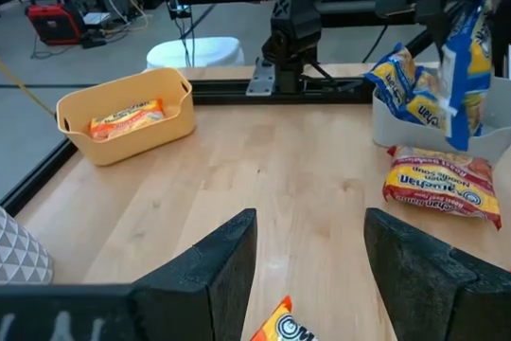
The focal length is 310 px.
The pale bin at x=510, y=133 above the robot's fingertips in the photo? Yes.
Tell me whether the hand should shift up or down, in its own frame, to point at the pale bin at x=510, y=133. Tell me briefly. It's down.
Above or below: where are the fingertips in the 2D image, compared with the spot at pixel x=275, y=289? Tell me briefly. In the 2D image, the fingertips are above the spot at pixel x=275, y=289.
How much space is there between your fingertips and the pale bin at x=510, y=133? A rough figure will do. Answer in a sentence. Distance from the claw tips to the pale bin at x=510, y=133 is estimated at 393mm.
